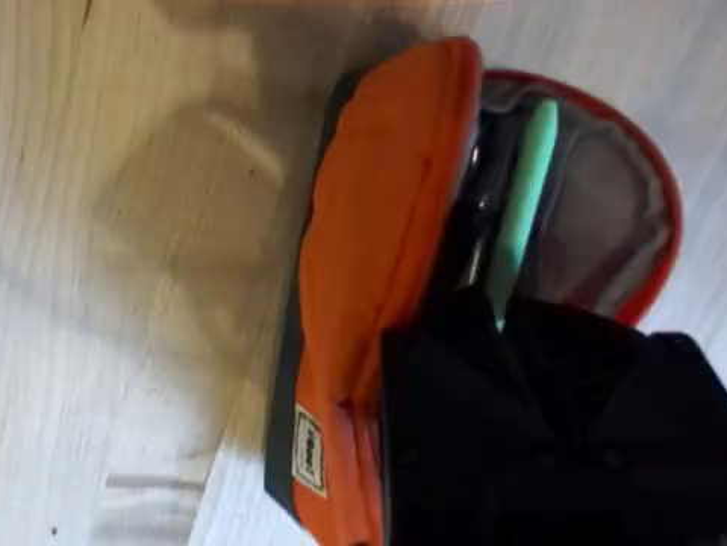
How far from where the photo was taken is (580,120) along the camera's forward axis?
19.5cm

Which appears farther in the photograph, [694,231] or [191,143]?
[694,231]

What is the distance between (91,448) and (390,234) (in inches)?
7.18

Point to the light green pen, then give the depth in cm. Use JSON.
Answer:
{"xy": [521, 191], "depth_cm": 19.4}

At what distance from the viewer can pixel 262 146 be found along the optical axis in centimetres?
22.9

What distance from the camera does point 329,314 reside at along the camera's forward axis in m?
0.188

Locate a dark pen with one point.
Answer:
[477,197]

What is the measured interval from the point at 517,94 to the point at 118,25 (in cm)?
14.9

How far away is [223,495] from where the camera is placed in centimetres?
27.9

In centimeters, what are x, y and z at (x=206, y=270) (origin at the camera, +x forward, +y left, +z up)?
(24.0, 6.8, 0.1)

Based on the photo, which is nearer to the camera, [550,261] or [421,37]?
[550,261]

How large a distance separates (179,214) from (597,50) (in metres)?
0.197

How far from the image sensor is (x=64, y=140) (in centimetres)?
21.3

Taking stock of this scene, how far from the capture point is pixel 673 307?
0.302 m

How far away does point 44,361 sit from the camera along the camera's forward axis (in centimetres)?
23.8

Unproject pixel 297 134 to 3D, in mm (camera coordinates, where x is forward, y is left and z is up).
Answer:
(230, 27, 58)

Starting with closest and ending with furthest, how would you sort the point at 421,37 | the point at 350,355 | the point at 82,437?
the point at 350,355
the point at 421,37
the point at 82,437

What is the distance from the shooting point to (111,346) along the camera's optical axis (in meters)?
0.242

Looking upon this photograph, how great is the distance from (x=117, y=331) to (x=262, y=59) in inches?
5.12
